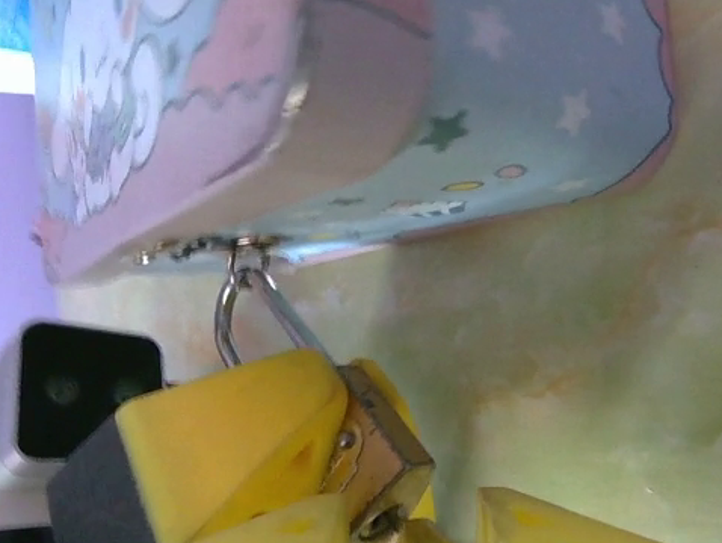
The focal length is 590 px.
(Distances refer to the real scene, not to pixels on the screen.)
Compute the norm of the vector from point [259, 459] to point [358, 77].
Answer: 6.2 cm
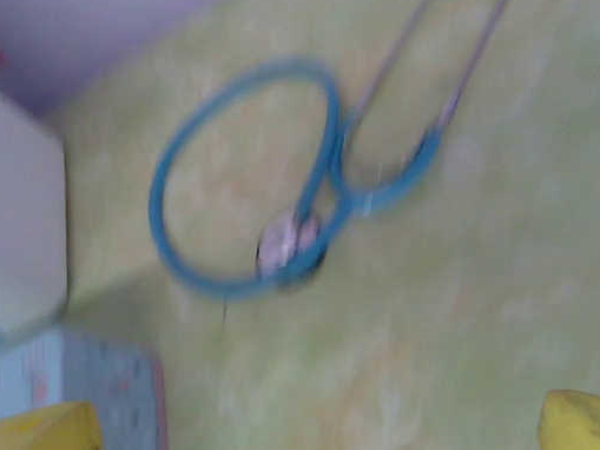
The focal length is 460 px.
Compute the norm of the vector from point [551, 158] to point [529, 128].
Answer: 2.2 cm
